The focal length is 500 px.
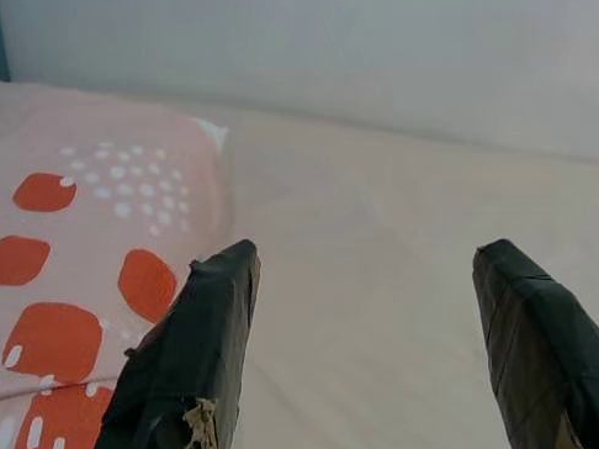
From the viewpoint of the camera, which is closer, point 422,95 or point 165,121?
point 165,121

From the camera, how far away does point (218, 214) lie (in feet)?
1.842

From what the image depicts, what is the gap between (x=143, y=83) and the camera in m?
0.831

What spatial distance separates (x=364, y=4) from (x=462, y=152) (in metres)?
0.314

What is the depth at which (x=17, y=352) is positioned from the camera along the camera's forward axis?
292 millimetres

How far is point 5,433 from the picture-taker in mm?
264

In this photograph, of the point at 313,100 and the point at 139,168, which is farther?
the point at 313,100

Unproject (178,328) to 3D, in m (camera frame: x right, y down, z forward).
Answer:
(-0.018, 0.015, 0.073)

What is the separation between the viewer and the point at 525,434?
0.078 metres

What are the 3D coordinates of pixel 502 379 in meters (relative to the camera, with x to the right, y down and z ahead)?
(0.037, 0.028, 0.089)

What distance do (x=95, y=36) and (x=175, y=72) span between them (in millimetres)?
135

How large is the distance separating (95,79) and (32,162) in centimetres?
47.5

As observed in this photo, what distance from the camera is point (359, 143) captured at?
84.5 centimetres

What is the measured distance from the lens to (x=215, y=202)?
0.546 metres

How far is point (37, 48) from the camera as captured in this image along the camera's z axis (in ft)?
2.618

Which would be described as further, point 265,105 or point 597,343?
point 265,105

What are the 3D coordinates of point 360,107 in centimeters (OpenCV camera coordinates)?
(10.9, -20.7, 86.8)

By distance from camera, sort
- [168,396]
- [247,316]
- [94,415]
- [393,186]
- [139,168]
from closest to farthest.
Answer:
[168,396] < [247,316] < [94,415] < [139,168] < [393,186]

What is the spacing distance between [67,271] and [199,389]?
0.317 m

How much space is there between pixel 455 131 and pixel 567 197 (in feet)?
0.734

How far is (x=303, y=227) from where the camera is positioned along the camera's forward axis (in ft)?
2.126

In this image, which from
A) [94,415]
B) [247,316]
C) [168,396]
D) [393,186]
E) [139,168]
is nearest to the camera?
[168,396]

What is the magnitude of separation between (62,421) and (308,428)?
0.719 feet
